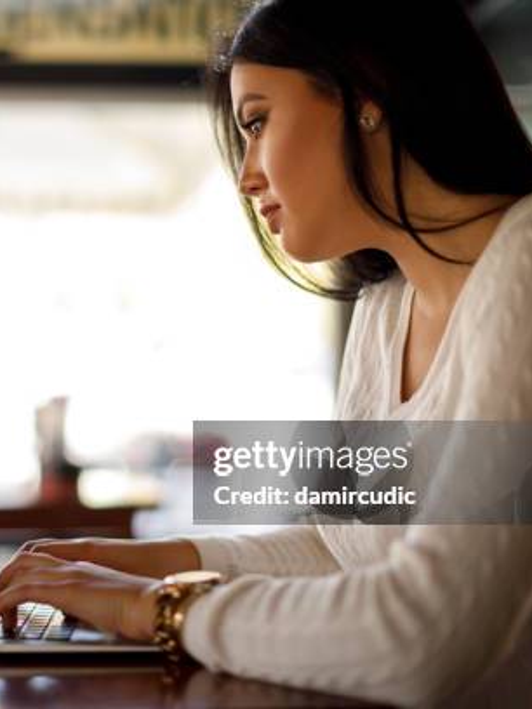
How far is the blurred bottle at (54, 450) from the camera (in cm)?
376.4
